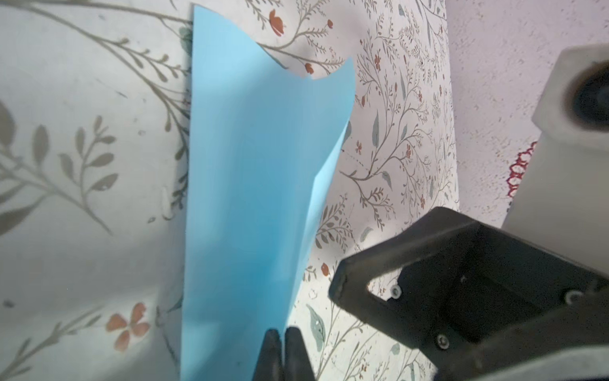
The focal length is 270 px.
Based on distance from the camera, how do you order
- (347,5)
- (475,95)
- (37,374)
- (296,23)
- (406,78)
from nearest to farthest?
(37,374) → (296,23) → (347,5) → (406,78) → (475,95)

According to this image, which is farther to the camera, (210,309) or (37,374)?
(210,309)

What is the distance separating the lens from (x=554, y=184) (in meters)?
0.120

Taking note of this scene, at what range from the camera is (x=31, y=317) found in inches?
2.44

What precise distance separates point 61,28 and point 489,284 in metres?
0.183

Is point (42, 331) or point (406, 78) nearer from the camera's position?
point (42, 331)

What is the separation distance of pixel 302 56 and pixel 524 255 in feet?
0.462

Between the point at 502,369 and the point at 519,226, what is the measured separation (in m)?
0.094

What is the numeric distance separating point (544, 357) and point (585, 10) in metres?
0.634

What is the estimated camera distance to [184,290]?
94 millimetres

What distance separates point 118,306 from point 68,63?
0.068m

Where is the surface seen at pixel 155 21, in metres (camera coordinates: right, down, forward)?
(-0.052, -0.055, 0.089)

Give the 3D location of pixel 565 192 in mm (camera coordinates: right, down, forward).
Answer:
(106, 1, 118)

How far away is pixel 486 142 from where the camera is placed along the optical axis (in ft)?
1.884

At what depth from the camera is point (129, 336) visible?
80 mm

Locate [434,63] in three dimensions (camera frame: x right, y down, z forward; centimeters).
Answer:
(19.8, -18.4, 42.8)

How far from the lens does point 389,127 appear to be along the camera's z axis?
26.5 centimetres

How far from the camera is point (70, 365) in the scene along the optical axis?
0.068 metres

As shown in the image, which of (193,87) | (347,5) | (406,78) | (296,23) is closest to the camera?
(193,87)

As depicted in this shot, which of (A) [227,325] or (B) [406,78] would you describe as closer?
(A) [227,325]

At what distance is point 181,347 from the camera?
93 millimetres

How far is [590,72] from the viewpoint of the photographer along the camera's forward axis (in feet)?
0.328

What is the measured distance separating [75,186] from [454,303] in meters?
0.165
